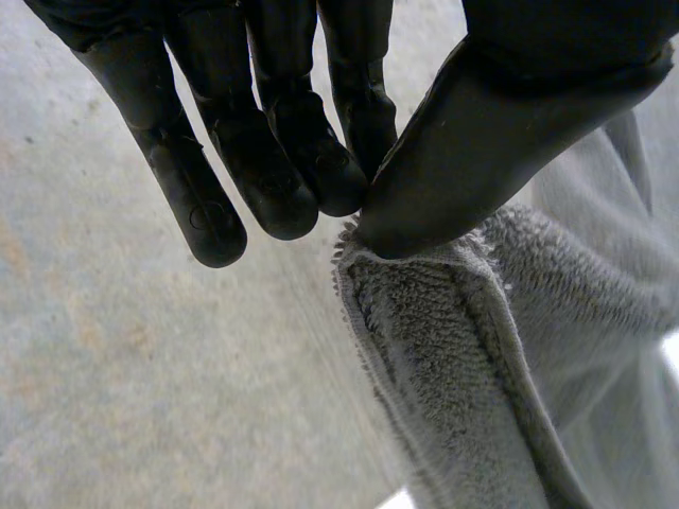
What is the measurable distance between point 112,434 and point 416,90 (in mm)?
795

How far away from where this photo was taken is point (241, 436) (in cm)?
61.8

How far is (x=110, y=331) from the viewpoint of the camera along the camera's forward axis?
1.941 ft

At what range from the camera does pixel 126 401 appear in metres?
0.581

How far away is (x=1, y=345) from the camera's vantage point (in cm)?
55.0

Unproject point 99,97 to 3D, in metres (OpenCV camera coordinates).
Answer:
(-0.378, -0.253, 0.647)

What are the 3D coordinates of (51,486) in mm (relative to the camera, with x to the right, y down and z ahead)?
(-377, 298, 539)

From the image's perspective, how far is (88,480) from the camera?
0.551 metres

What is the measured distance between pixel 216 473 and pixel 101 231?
1.289 ft

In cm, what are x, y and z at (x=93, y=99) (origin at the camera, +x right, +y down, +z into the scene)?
(-38.4, -24.8, 64.3)

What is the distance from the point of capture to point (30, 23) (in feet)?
2.082

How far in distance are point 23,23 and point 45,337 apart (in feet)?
1.570

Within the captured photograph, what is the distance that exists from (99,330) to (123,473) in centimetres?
19.9

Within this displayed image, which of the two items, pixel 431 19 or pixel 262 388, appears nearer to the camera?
pixel 262 388

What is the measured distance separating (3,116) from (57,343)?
13.39 inches

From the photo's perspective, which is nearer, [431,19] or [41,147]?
[41,147]

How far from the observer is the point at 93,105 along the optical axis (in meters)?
0.641

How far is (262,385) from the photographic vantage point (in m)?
0.642

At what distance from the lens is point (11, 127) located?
601 millimetres

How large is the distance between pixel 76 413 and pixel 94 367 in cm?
6.2
